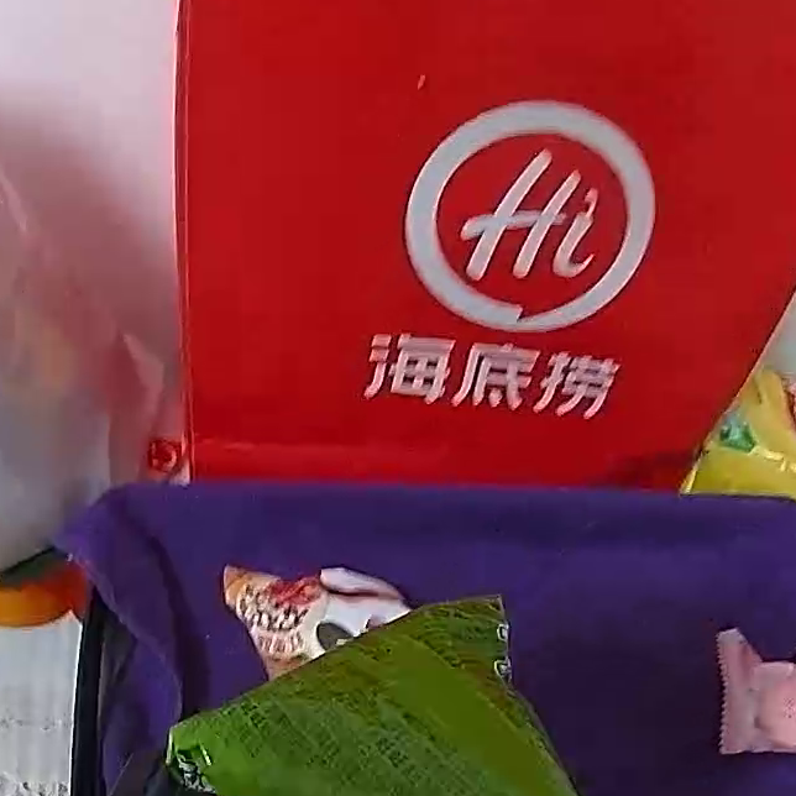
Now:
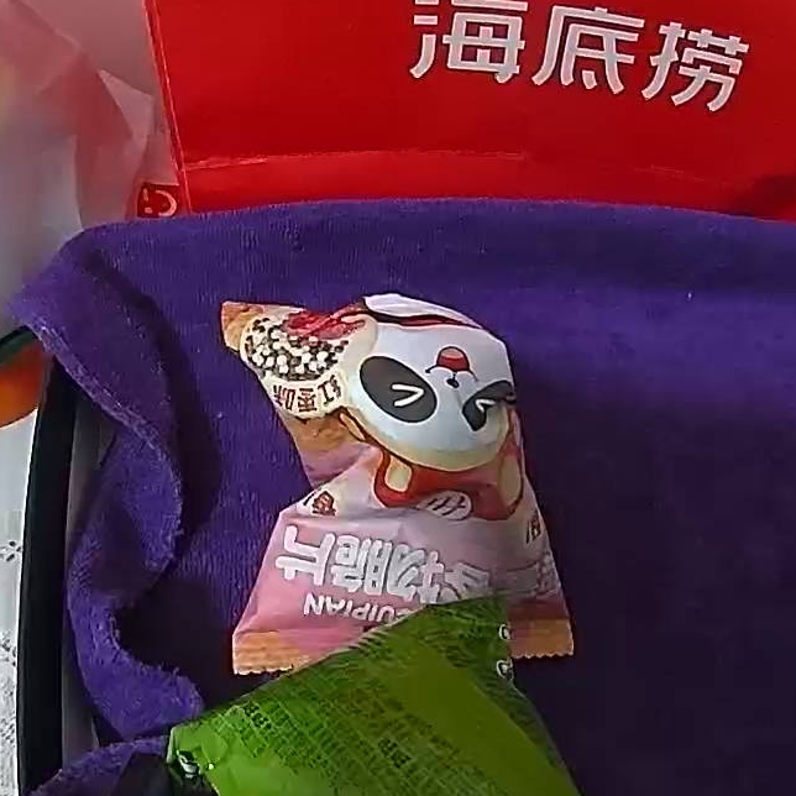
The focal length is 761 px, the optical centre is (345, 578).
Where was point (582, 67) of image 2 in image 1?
[490, 390]
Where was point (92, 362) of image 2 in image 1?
[120, 591]
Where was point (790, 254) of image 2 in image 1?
[653, 514]
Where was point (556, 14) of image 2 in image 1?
[474, 351]
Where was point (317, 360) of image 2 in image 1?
[288, 620]
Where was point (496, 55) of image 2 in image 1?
[427, 382]
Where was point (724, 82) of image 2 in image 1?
[598, 395]
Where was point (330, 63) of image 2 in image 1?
[308, 383]
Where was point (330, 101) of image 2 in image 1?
[305, 409]
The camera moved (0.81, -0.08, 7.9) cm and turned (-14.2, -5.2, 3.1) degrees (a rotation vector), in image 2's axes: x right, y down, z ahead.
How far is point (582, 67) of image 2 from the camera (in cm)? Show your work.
In image 1: (490, 390)
Lens distortion: too large to triangulate
Estimated depth ≈ 16.4 cm
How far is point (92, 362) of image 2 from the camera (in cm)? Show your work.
In image 1: (120, 591)
Lens distortion: too large to triangulate
Estimated depth ≈ 18.1 cm
